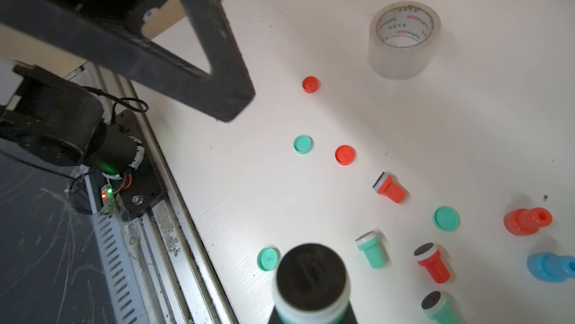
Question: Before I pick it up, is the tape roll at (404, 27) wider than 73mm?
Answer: yep

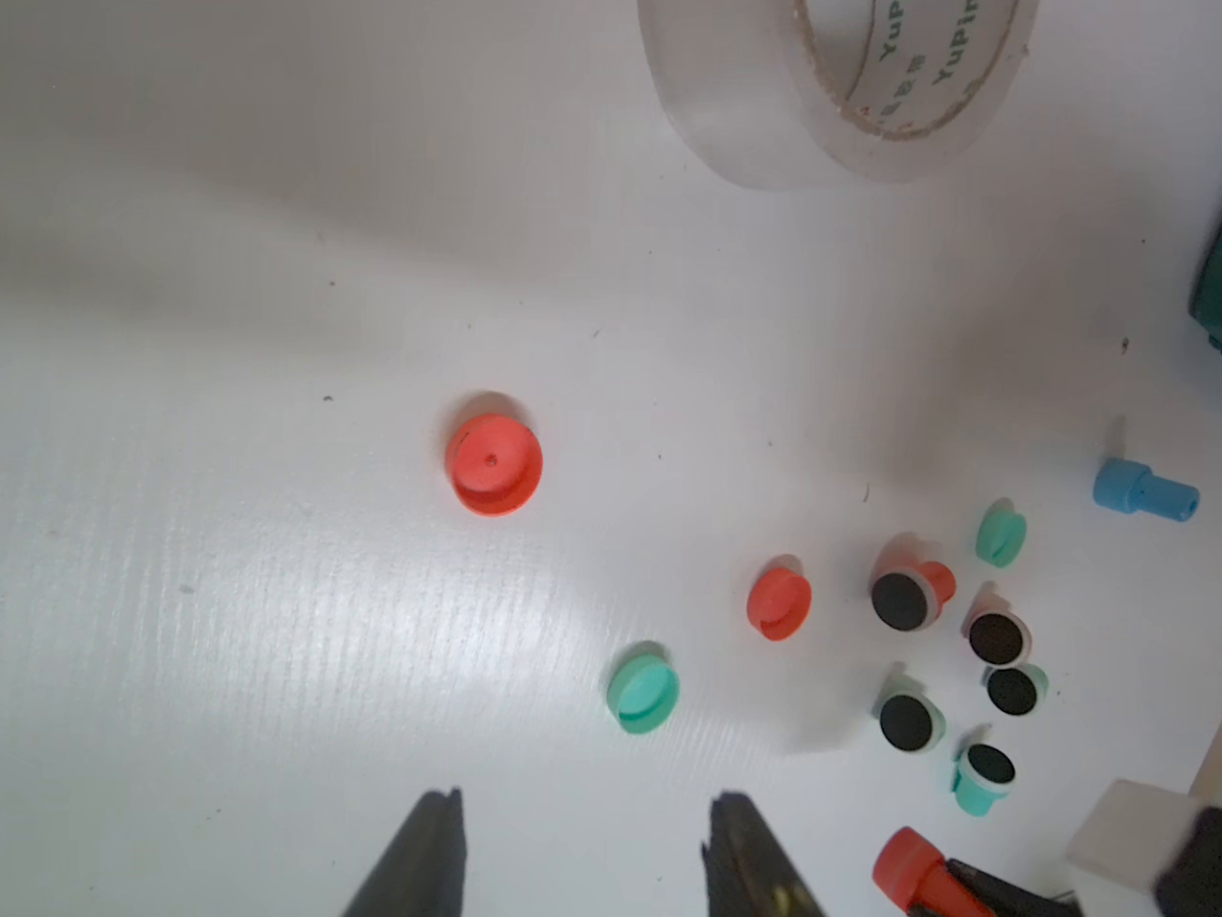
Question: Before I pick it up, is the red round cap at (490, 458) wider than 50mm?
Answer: nope

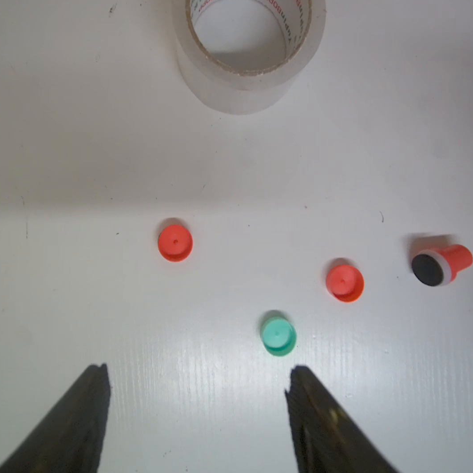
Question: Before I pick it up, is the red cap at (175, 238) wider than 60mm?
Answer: nope

